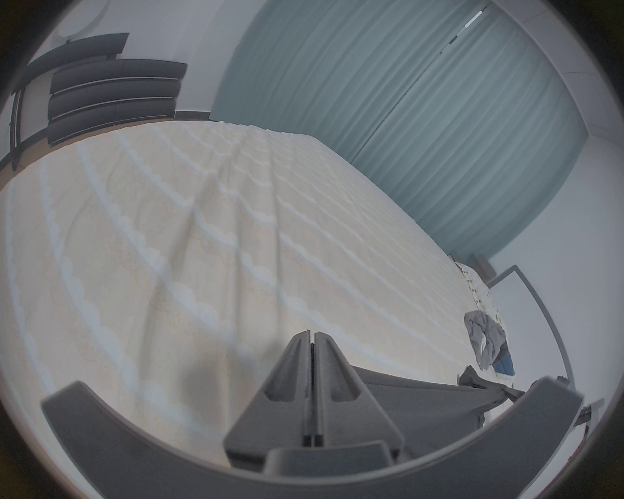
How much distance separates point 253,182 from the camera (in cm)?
28.3

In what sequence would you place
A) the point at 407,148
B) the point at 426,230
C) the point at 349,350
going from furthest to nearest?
1. the point at 426,230
2. the point at 407,148
3. the point at 349,350

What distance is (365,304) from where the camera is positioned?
0.810ft

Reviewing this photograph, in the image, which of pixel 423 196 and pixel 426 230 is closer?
pixel 423 196

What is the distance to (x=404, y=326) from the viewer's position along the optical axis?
26.6 centimetres

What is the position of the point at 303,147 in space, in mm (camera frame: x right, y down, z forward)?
(-38, -454, 684)

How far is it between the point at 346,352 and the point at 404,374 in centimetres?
11.7

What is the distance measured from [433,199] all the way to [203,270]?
162.6 cm

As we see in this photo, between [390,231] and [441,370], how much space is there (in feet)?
1.432

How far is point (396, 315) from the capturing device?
0.271 m

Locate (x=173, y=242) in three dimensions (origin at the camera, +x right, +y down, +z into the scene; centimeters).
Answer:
(-14.1, -0.7, 14.1)

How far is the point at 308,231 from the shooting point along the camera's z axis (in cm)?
28.3

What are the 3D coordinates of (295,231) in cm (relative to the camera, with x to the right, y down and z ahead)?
(-2.6, -2.8, 26.5)

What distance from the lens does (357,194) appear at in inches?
23.94

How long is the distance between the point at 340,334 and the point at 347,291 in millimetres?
69

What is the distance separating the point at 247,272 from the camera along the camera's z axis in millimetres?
173

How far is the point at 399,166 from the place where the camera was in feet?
3.897

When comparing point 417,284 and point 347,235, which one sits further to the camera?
point 417,284

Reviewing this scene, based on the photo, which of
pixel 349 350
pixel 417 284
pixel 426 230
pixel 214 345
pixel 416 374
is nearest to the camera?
pixel 214 345

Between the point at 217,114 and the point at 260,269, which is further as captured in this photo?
the point at 217,114

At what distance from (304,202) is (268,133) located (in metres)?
0.474

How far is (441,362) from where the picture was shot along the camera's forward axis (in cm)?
25.5

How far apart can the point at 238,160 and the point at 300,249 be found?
9.38 inches
